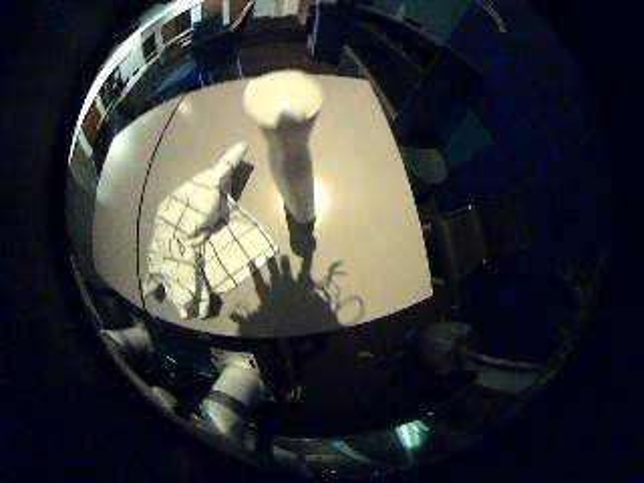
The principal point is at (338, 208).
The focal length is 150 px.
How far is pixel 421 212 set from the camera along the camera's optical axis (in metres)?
1.444

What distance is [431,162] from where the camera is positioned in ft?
3.467

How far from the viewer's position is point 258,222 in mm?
298

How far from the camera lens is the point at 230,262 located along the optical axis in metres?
0.255

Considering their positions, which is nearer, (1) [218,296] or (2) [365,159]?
(1) [218,296]

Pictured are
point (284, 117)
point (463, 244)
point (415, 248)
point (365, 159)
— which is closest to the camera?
point (284, 117)

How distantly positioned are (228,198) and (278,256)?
15.7cm

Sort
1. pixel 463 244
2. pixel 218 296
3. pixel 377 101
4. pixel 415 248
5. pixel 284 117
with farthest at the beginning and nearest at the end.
pixel 463 244, pixel 377 101, pixel 415 248, pixel 218 296, pixel 284 117

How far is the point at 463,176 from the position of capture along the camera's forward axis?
1.038m

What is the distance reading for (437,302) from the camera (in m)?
1.224

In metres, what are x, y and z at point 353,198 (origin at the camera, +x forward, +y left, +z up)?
(0.362, -0.027, 0.014)

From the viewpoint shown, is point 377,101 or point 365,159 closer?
point 365,159

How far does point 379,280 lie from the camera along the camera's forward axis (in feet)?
1.027

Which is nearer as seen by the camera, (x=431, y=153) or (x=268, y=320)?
(x=268, y=320)

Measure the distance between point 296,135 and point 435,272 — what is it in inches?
59.81

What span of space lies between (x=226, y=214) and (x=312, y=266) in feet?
0.708

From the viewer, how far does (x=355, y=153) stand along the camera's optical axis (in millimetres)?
405

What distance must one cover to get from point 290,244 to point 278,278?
0.075 m

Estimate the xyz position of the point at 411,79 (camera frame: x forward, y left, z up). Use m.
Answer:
(0.827, -0.499, 0.893)

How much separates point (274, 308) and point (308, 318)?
0.238ft

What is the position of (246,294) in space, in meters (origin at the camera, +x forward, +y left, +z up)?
(0.247, 0.195, -0.186)

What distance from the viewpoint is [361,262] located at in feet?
1.046

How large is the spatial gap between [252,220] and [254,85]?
26.9 cm
